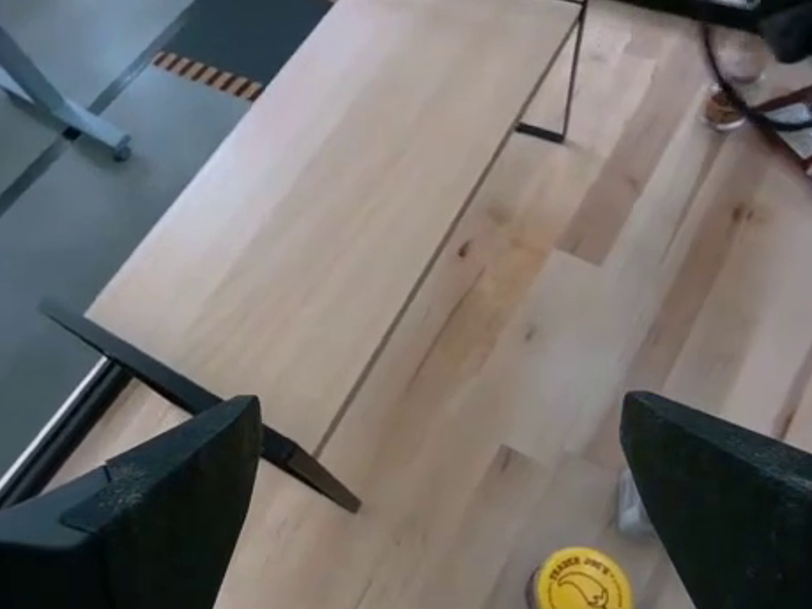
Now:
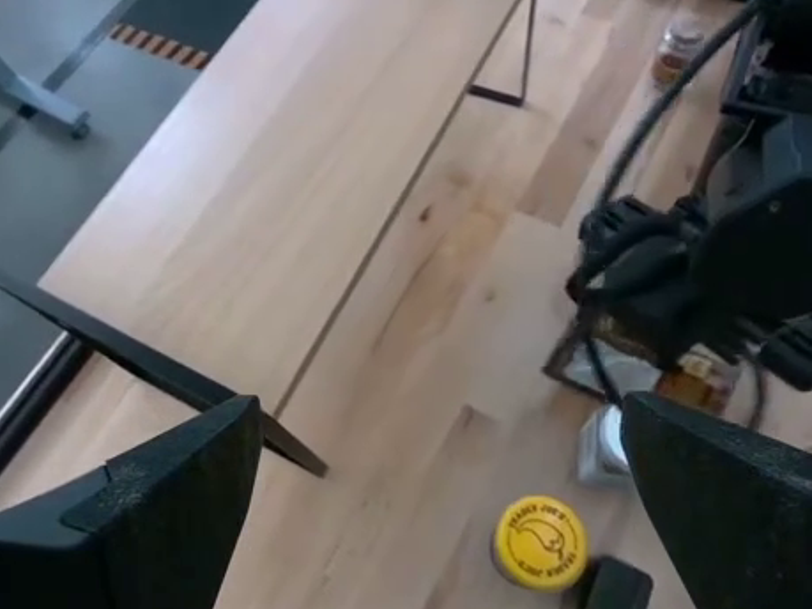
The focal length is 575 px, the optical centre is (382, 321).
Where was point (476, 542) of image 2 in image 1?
[512, 590]
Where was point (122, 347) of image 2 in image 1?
[163, 378]
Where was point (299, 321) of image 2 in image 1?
[341, 360]
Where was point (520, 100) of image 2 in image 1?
[562, 136]
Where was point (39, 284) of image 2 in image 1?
[86, 314]
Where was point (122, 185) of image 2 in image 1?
[170, 218]
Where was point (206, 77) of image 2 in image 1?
[253, 113]
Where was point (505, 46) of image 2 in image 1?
[550, 84]
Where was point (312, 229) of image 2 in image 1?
[355, 267]
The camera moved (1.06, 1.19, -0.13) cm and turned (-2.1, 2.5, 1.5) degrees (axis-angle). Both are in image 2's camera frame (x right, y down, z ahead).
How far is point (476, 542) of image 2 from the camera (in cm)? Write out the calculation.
In image 1: (512, 590)
Lens distortion: small
With the camera's turn undone = (512, 590) rotated by (2.1, -2.5, -1.5) degrees = (491, 559)
Disparity in y = 559 − 542 = 17 px
Pixels from centre = 559 − 321 = 238 px
Depth = (focal length × move down − pixels from centre × move ahead) ÷ disparity = (575 × 1.19 − 238 × (-0.13)) ÷ 17 = (684.25 − (-30.94)) ÷ 17 = 715.19 ÷ 17 = 42.1 cm
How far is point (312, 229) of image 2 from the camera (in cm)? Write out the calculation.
In image 1: (355, 267)
Lens distortion: small
With the camera's turn undone = (355, 267) rotated by (2.1, -2.5, -1.5) degrees = (328, 247)
Disparity in y = 247 − 229 = 18 px
Pixels from centre = 247 − 321 = -74 px
Depth = (focal length × move down − pixels from centre × move ahead) ÷ disparity = (575 × 1.19 − (-74) × (-0.13)) ÷ 18 = (684.25 − 9.62) ÷ 18 = 674.63 ÷ 18 = 37.5 cm
